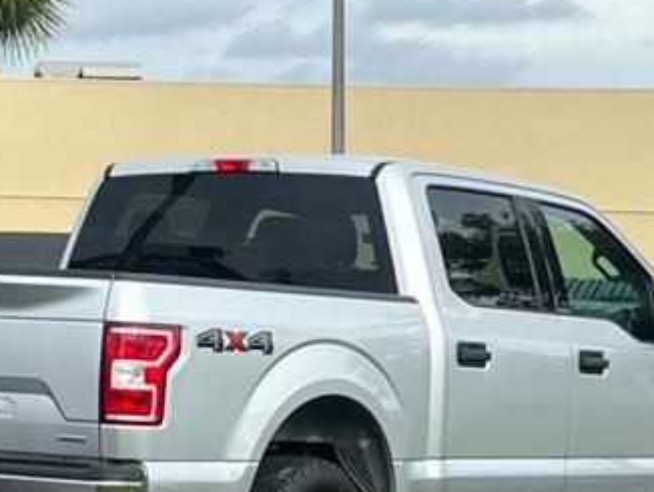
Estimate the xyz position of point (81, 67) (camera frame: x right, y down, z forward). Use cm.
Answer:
(-694, -505, 5671)

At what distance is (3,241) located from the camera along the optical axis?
36.7 metres

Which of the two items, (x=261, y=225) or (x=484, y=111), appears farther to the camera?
(x=484, y=111)

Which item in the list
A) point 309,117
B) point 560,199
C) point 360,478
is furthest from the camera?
point 309,117

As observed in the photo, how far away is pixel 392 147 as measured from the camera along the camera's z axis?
2031 inches

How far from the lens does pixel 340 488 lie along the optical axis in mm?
7876

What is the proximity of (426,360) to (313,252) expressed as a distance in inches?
28.4

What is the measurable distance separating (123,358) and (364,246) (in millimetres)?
1885

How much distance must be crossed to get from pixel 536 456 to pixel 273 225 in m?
1.58

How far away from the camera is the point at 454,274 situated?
8743mm

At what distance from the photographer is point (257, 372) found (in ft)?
24.6

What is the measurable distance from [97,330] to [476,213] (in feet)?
8.41

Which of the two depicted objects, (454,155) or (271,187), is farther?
(454,155)

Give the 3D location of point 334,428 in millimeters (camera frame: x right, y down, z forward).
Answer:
(29, 732, 8052)

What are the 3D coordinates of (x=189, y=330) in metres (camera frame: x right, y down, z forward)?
(-0.49, 0.30, 7.14)

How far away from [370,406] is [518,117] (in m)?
44.7

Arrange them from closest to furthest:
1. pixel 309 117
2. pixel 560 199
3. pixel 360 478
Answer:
pixel 360 478, pixel 560 199, pixel 309 117

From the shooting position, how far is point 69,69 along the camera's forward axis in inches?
2284

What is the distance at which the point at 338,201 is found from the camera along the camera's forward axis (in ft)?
28.6

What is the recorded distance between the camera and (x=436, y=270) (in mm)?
8622

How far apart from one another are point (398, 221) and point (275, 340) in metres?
1.21

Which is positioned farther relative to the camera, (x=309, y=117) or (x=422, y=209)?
(x=309, y=117)

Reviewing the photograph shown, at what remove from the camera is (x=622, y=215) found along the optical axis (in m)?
53.1
